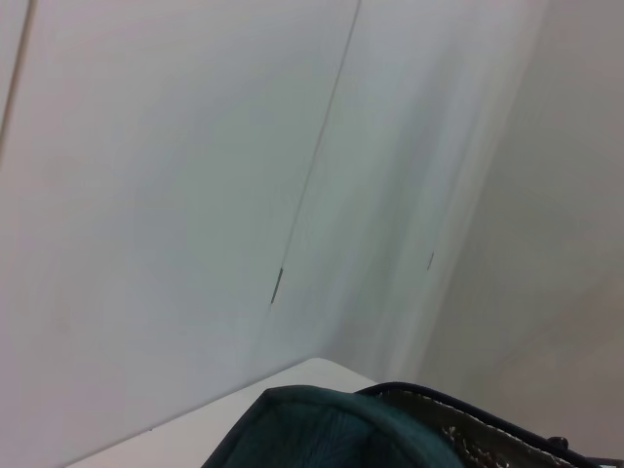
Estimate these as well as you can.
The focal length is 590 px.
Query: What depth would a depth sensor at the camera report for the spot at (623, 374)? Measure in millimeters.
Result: 1506
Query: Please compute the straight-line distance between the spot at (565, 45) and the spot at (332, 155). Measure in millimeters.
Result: 1173
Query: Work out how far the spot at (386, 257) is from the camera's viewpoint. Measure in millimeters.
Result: 1027
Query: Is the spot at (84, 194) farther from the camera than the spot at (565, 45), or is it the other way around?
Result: spot at (565, 45)
